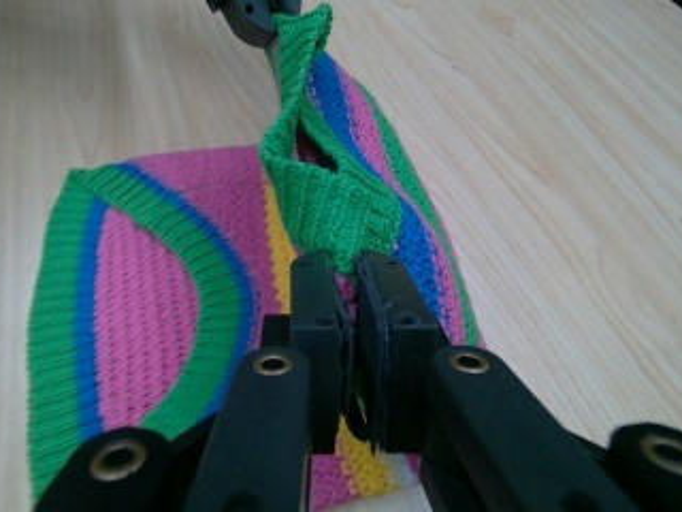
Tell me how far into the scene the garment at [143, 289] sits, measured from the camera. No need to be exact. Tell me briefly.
Approximately 18 cm.
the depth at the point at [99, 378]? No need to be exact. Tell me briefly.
The point at [99, 378] sits about 16 cm away.
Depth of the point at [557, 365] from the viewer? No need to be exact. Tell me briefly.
The depth is 20 cm.
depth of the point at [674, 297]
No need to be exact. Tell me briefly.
That's 23 cm.
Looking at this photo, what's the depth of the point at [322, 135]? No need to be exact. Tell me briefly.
That's 14 cm.
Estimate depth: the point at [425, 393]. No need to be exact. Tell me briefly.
Approximately 8 cm.
